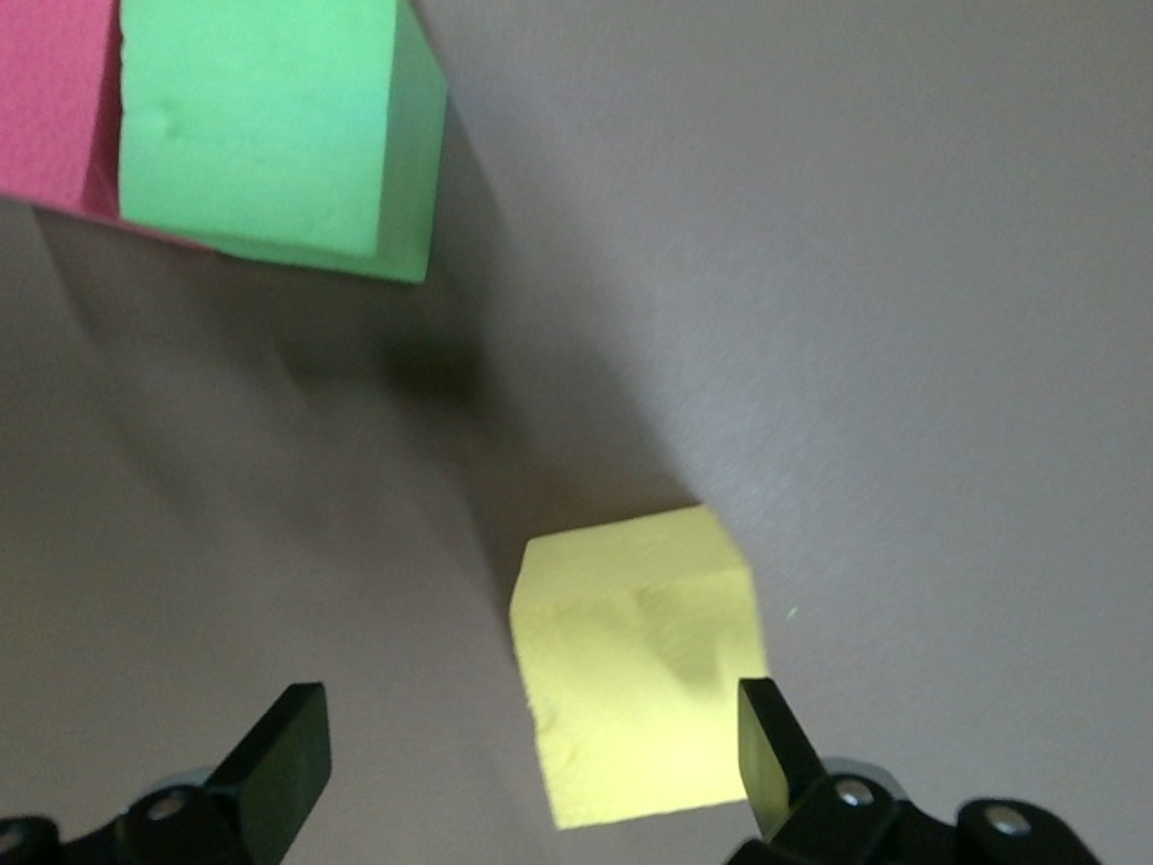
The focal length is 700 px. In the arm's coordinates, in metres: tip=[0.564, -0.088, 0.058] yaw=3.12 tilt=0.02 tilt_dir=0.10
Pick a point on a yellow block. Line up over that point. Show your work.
Yellow block: at (631, 658)
Spot straight below the gripper: (534, 689)
Offset right in the picture ≈ 0.023 m
Offset up in the picture ≈ 0.009 m
Picture right, in the arm's axes = (cos(yaw), sin(yaw)) = (cos(3.12), sin(3.12)) = (-1.000, 0.022)
Picture up, in the arm's axes = (-sin(yaw), cos(yaw)) = (-0.022, -1.000)
Move = offset right × picture right + offset up × picture up = 0.023 × (-1.000, 0.022) + 0.009 × (-0.022, -1.000) = (-0.023, -0.008) m
New position = tip + move = (0.564, -0.088) + (-0.023, -0.008) = (0.541, -0.096) m
Distance to move = √((-0.023)² + (-0.008)²) = 0.024 m
Lined up before moving (within 0.02 m)? 0.024 ≥ 0.02, so no
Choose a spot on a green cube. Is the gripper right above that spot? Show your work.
Green cube: at (271, 127)
Spot straight below the gripper: (534, 689)
Offset right in the picture ≈ -0.055 m
Offset up in the picture ≈ 0.128 m
Picture right, in the arm's axes = (cos(yaw), sin(yaw)) = (cos(3.12), sin(3.12)) = (-1.000, 0.022)
Picture up, in the arm's axes = (-sin(yaw), cos(yaw)) = (-0.022, -1.000)
Move = offset right × picture right + offset up × picture up = -0.055 × (-1.000, 0.022) + 0.128 × (-0.022, -1.000) = (0.052, -0.129) m
New position = tip + move = (0.564, -0.088) + (0.052, -0.129) = (0.616, -0.217) m
Distance to move = √(0.052² + (-0.129)²) = 0.139 m
Lined up (within 0.02 m)? 0.139 ≥ 0.02, so no
